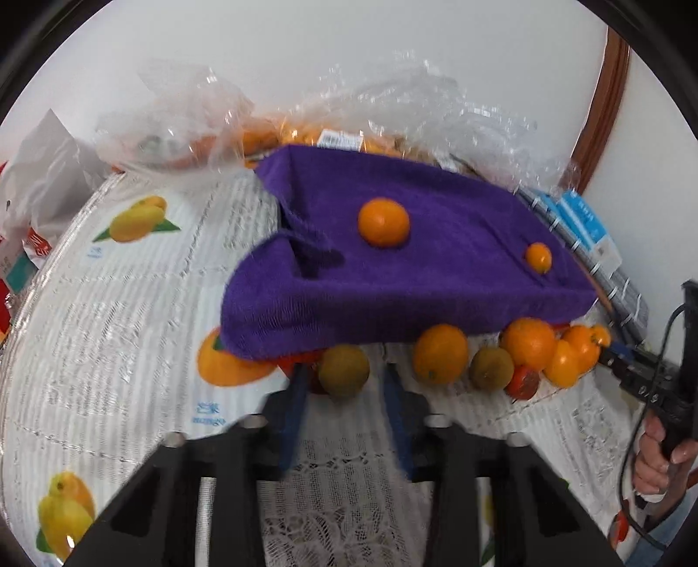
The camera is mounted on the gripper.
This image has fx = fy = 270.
what is distance of the brown-green fruit to the camera
No need to be exact.
5 in
how wide would u say the brown-green fruit is
No need to be exact.
1 in
